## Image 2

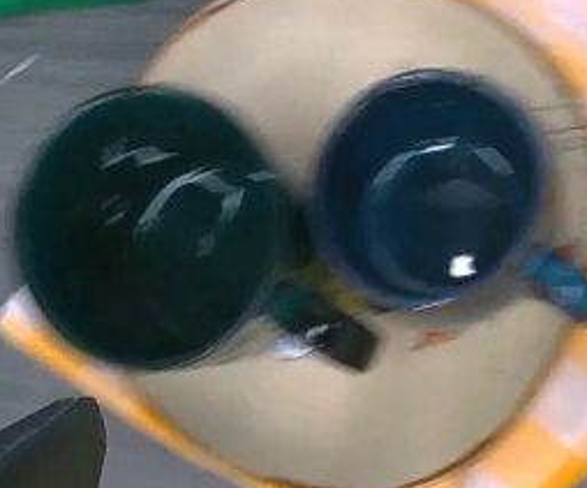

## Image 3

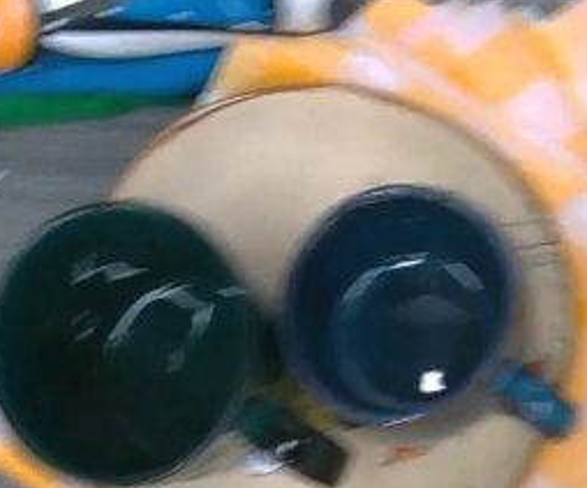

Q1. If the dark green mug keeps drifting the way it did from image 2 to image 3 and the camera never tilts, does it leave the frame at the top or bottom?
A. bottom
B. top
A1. A.

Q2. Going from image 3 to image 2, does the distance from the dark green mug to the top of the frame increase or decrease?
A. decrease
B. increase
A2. A.

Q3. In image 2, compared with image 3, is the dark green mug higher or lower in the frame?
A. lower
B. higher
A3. B.

